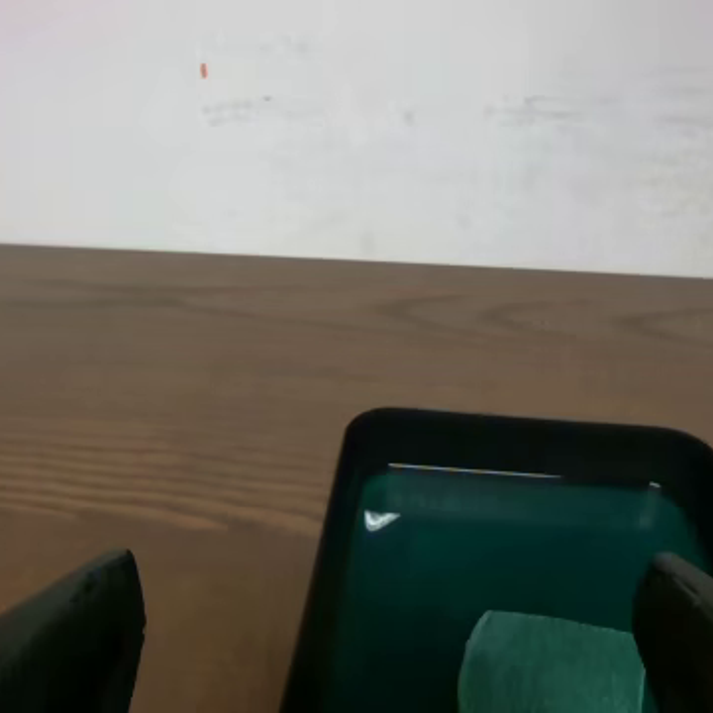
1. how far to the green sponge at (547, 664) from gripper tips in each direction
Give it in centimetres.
Right: 5.6 centimeters, down: 12.4 centimeters, forward: 8.4 centimeters.
